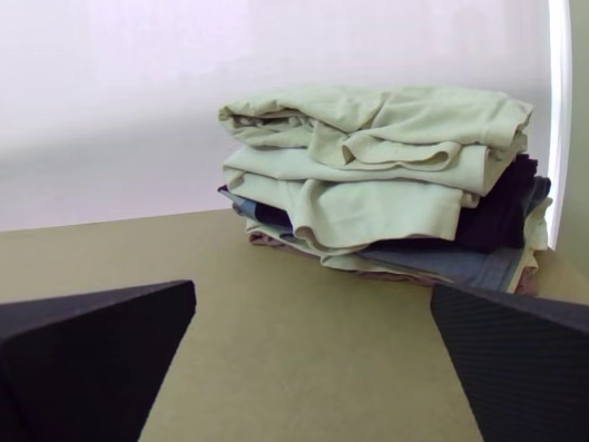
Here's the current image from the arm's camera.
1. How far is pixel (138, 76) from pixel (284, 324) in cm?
47.3 cm
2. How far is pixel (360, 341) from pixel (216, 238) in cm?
25.7 cm
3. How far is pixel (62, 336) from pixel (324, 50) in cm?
57.4 cm
